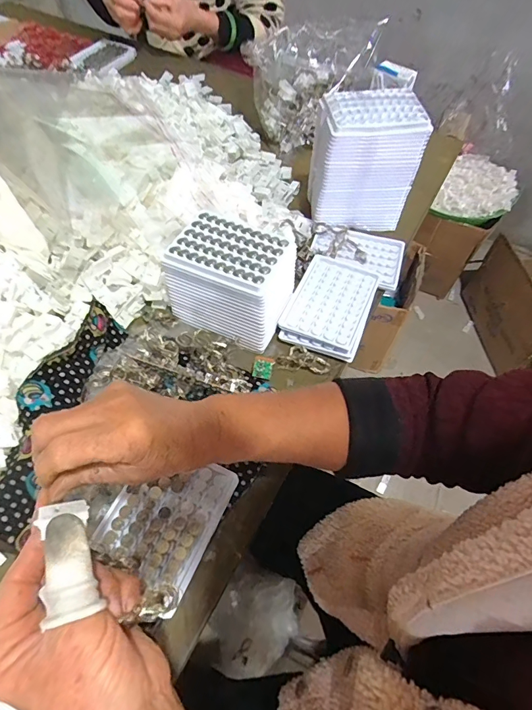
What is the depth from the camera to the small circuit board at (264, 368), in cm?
47.7
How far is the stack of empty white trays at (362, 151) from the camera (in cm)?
57.8
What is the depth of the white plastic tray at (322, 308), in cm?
52.4
